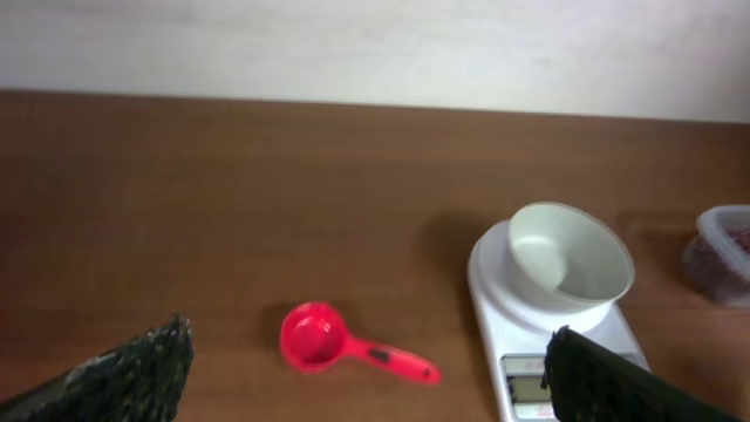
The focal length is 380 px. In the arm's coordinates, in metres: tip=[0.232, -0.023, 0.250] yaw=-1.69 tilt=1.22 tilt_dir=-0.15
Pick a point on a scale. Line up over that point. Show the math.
Scale: at (517, 326)
Where the gripper would land: below the picture
Error right in the picture ≈ 0.166 m
Error up in the picture ≈ 0.138 m
Picture right, in the arm's axes = (cos(yaw), sin(yaw)) = (cos(-1.69), sin(-1.69)) = (-0.119, -0.993)
Picture up, in the arm's axes = (-sin(yaw), cos(yaw)) = (0.993, -0.119)
Move = error right × picture right + error up × picture up = 0.166 × (-0.119, -0.993) + 0.138 × (0.993, -0.119) = (0.117, -0.181) m
Target = tip + move = (0.232, -0.023) + (0.117, -0.181) = (0.349, -0.204) m
Length of the move = √(0.117² + (-0.181)²) = 0.216 m
Lined up to begin with (within 0.02 m)? 0.216 ≥ 0.02, so no
